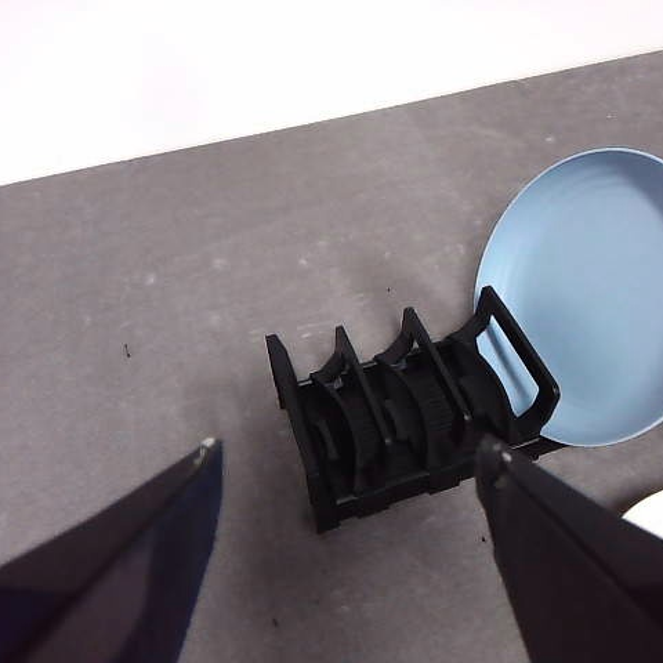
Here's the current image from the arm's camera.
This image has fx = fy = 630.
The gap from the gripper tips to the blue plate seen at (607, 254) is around 36.7 cm.
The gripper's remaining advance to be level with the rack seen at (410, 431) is 29.7 cm.
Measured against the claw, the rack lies right.
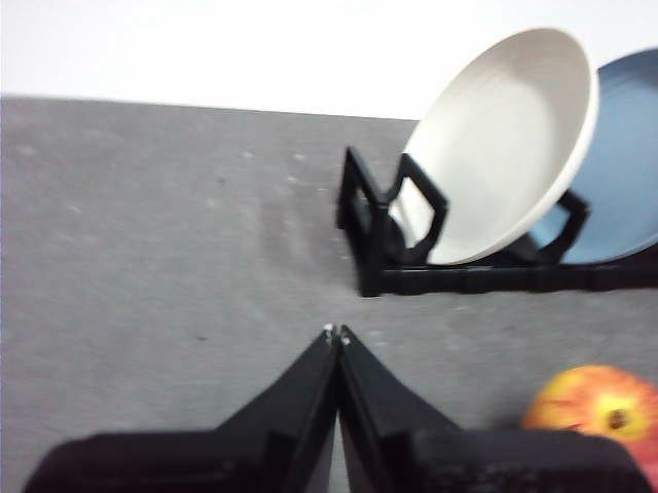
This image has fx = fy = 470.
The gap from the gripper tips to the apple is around 14.1 cm.
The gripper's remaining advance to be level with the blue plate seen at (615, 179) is 28.7 cm.
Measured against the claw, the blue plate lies right.
